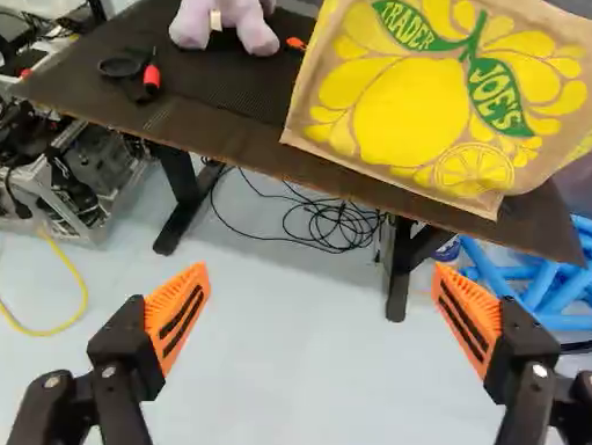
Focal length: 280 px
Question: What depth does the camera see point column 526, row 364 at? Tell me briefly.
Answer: 10.3 centimeters or so.

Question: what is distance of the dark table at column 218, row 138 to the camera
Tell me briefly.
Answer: Around 51.3 centimeters.

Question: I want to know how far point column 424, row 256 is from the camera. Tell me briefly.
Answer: 92.2 centimeters, roughly.

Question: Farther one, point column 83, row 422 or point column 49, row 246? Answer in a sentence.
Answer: My answer is point column 49, row 246.

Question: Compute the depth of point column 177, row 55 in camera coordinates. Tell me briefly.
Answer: Maybe 62.7 centimeters.

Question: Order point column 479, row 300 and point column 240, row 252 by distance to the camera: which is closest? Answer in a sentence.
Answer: Point column 479, row 300 is in front.

